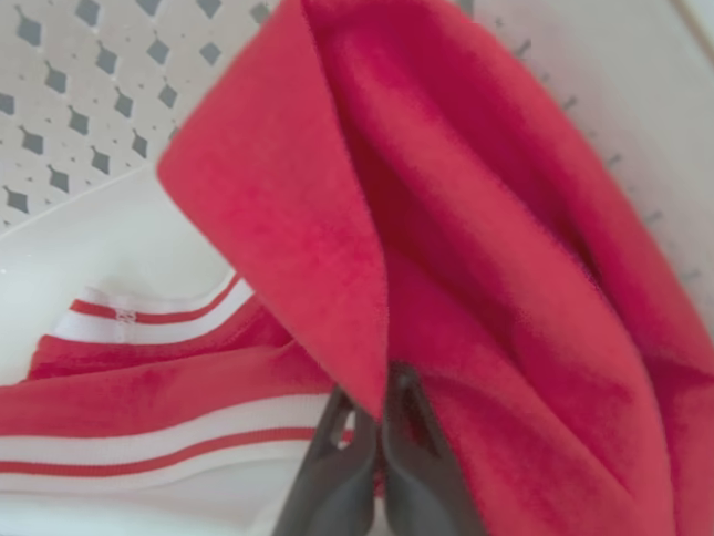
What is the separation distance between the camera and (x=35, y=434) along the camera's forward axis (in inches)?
5.35

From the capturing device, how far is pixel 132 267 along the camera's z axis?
7.15 inches

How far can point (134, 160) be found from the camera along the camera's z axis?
0.173 metres

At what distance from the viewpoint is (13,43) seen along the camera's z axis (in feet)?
0.393

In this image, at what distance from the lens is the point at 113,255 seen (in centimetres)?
18.2

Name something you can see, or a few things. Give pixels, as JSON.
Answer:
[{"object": "clothing", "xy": [478, 305]}]

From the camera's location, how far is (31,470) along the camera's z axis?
0.431 ft

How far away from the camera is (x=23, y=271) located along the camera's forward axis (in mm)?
178
